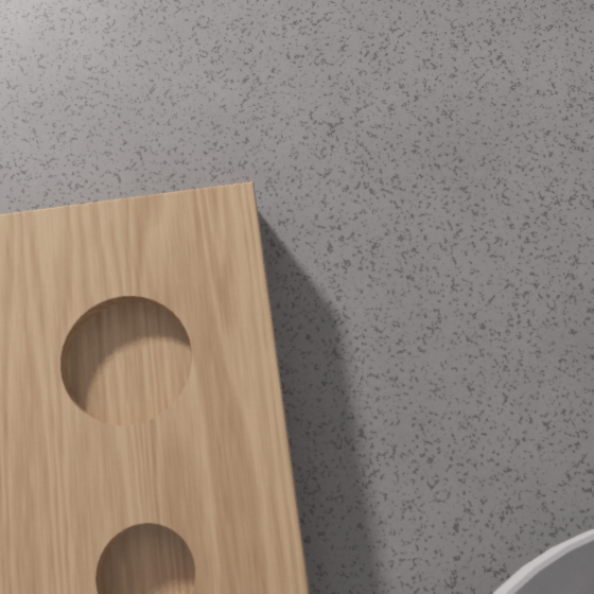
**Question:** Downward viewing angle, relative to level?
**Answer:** 75 deg

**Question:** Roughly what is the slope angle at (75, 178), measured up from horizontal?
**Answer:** 0 deg

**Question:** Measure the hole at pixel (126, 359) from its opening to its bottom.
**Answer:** 0.7 cm

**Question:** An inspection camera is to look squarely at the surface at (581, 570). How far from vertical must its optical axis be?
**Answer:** 47 deg

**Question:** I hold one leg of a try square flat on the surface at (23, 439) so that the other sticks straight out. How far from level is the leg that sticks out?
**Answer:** 90 deg

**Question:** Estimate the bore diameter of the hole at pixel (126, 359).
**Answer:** 4.2 cm

